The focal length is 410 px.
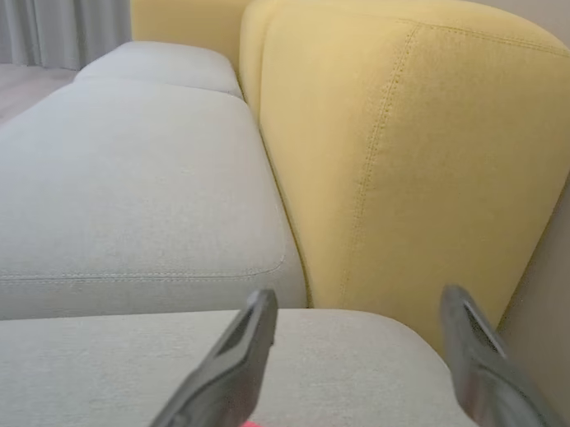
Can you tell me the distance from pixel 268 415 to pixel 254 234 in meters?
0.342

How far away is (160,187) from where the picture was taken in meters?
0.691

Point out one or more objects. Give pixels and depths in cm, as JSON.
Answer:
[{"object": "yellow backrest", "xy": [402, 145], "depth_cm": 44.7}]

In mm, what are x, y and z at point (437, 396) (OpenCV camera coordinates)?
(138, 166, 336)

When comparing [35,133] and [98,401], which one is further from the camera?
[35,133]

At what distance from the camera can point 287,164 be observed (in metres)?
0.821

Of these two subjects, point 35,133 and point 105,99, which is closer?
point 35,133

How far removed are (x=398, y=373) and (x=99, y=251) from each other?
38.7 cm

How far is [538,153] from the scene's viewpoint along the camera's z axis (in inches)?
18.04

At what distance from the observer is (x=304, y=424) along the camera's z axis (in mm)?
290

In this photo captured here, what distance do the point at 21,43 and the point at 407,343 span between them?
3694 mm

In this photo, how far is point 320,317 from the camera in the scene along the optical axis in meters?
0.433

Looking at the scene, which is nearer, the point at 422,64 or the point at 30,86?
the point at 422,64

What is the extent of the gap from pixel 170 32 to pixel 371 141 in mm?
2430

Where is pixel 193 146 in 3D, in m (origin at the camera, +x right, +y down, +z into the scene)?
(-0.179, -0.131, 0.884)

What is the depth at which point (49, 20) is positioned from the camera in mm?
3228

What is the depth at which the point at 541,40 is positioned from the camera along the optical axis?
17.21 inches

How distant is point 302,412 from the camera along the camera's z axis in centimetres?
30.0
